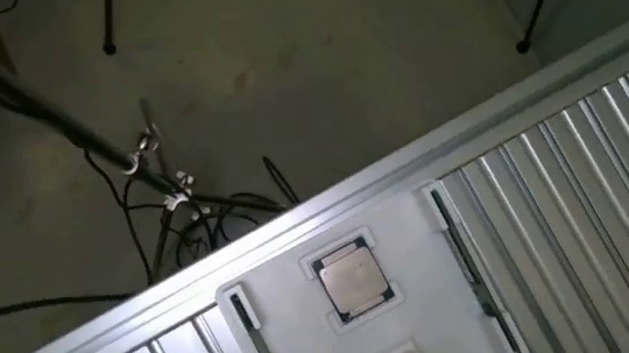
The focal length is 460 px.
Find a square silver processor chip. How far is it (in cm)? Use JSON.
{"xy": [350, 273], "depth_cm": 34.0}
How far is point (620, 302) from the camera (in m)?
0.37
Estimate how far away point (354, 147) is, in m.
1.23
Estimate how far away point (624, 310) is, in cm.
36.6
